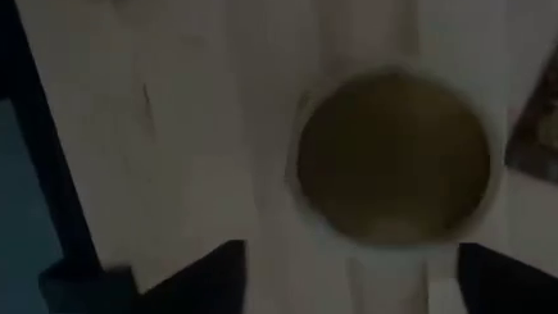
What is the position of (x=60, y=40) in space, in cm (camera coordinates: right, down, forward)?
(-11.1, -5.9, 22.6)

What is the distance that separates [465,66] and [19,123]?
0.787 ft

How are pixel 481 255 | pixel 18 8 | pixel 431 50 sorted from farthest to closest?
pixel 18 8 > pixel 431 50 > pixel 481 255

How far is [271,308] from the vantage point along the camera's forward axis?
250mm

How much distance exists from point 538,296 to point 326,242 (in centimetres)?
17.1

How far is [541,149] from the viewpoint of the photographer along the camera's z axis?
20.2 centimetres

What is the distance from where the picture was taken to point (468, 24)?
0.649 ft

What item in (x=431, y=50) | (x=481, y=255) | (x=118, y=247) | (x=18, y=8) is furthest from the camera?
(x=118, y=247)

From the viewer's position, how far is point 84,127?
0.24 m

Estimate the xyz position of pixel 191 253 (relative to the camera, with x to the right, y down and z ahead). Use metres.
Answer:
(-0.051, 0.057, 0.247)

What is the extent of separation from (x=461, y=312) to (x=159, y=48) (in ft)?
0.74

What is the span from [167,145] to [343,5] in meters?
0.12

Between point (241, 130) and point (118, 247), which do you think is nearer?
point (241, 130)

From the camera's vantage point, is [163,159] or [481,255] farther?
[163,159]

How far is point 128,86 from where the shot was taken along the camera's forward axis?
22.8 centimetres

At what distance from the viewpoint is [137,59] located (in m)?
0.22

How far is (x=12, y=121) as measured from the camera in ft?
0.80

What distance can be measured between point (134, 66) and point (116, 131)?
3.7 cm

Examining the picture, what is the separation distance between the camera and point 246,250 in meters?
0.24

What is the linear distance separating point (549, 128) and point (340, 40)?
0.12 m

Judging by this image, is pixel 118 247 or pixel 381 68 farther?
pixel 118 247

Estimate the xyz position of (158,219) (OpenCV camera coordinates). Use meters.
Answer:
(-0.069, 0.037, 0.245)

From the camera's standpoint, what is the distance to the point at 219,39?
0.21 metres
